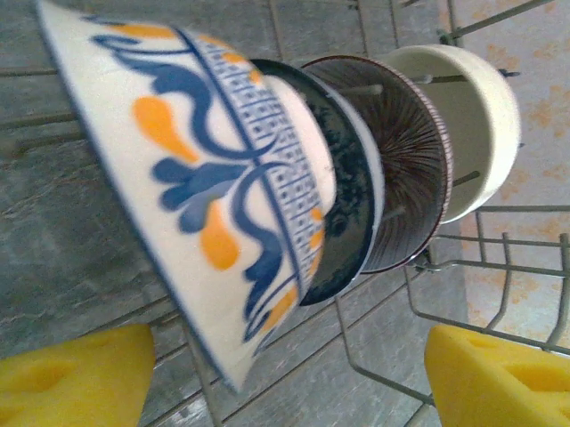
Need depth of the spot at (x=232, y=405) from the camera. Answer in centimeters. roughly 23.8 cm
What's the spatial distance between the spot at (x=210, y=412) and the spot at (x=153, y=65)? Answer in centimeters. roughly 22.8 cm
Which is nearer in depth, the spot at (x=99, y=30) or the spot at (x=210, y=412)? the spot at (x=99, y=30)
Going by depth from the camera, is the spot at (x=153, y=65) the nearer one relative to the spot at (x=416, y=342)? yes
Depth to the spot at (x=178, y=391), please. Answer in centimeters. roughly 21.5 cm
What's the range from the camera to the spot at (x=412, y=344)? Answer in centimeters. roughly 37.7 cm
